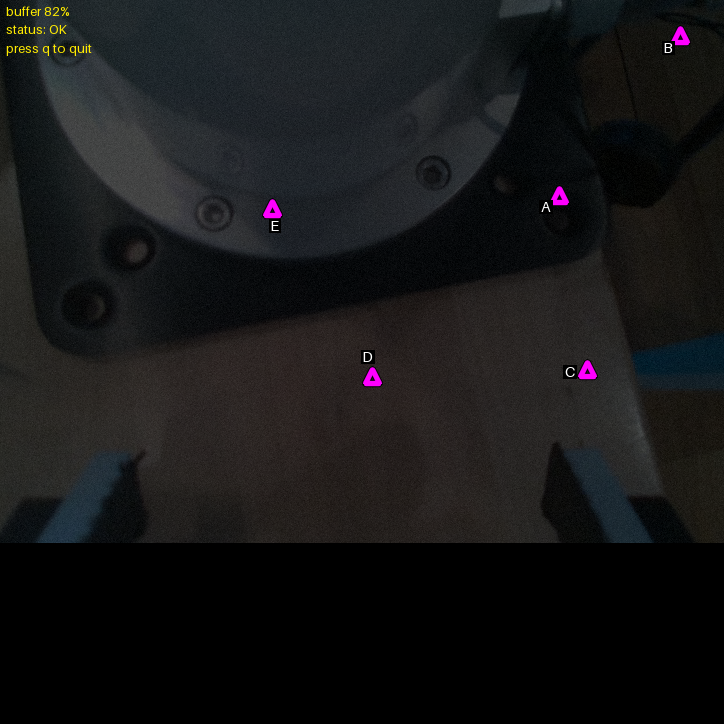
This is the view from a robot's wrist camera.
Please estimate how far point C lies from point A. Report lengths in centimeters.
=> 4.7 cm
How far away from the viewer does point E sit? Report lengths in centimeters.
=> 17.1 cm
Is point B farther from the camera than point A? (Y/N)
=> Y
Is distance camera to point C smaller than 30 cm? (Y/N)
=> Y
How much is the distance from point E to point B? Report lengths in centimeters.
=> 113.0 cm
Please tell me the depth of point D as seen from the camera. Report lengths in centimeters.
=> 18.2 cm
